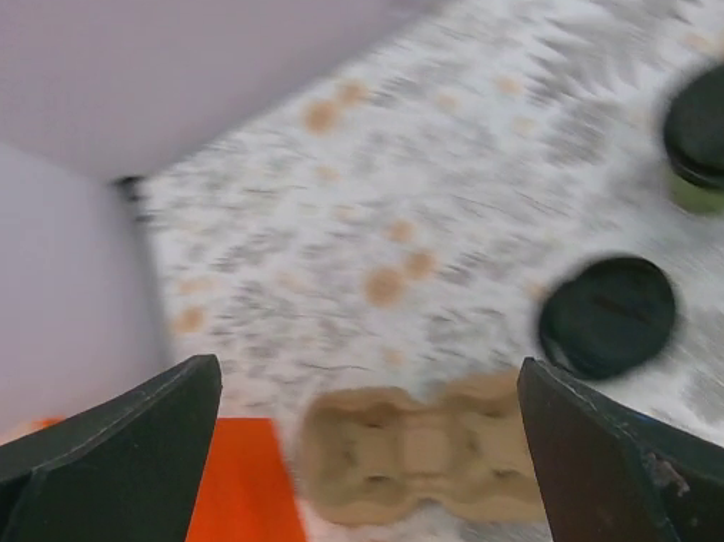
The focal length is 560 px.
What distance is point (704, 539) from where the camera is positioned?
0.212ft

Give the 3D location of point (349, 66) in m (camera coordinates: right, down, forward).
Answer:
(-0.013, -0.217, 0.606)

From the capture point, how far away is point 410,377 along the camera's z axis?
49.9cm

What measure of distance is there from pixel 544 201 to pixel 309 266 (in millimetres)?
234

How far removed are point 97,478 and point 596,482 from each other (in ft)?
0.274

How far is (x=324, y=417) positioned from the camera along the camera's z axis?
18.18 inches

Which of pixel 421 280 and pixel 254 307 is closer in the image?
pixel 421 280

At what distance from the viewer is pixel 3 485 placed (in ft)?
0.210

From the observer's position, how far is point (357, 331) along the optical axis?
530 mm

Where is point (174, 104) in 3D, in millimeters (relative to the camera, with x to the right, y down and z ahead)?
(-202, -179, 618)

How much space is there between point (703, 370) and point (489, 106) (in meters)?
0.293

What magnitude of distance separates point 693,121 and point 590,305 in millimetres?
152

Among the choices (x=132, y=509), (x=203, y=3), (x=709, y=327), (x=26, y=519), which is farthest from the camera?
(x=203, y=3)

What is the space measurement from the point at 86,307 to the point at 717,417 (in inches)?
23.16

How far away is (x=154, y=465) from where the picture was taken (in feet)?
0.346

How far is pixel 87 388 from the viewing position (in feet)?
1.789

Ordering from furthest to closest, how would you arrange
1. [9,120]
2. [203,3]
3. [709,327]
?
[9,120] → [203,3] → [709,327]

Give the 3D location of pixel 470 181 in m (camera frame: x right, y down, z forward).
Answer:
(0.100, -0.082, 0.520)

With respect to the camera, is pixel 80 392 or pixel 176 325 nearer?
pixel 80 392

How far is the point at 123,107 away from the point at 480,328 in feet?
1.425

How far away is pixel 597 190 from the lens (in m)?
0.472

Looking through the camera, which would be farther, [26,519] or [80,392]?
[80,392]

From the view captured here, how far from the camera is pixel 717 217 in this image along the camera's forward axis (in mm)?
430
